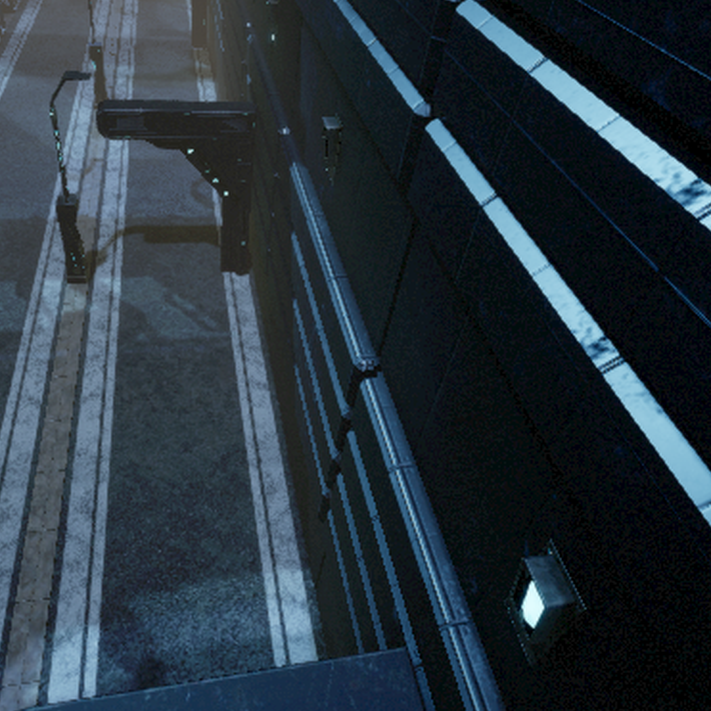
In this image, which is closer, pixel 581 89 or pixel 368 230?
pixel 581 89

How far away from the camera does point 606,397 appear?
3.19 meters

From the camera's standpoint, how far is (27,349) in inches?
550

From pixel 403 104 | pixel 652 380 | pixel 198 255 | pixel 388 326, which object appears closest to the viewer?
pixel 652 380

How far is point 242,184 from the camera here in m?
14.9

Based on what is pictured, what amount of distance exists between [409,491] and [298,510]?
22.1ft

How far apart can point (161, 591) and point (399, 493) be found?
6.67 meters

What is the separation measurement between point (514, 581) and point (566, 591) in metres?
0.43

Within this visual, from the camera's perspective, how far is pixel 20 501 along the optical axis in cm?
1155

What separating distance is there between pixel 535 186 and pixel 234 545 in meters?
9.94

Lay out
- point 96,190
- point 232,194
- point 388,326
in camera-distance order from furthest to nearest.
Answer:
1. point 96,190
2. point 232,194
3. point 388,326

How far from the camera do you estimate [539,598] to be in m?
4.07

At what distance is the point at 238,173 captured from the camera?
14.6 meters

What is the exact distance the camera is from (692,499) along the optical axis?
109 inches

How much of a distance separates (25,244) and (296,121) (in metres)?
10.3

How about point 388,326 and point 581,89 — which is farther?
point 388,326

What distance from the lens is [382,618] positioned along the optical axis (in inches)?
275

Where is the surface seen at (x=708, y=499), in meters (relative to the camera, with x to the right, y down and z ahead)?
(1.42, 0.56, 2.73)

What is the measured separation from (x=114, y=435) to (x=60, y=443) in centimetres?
107

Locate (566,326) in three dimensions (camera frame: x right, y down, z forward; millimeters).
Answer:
(1120, -177, 3431)

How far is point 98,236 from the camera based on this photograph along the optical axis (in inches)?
681

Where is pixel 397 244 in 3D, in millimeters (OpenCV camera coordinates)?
(414, -1172, 6291)

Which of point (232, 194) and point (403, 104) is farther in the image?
point (232, 194)
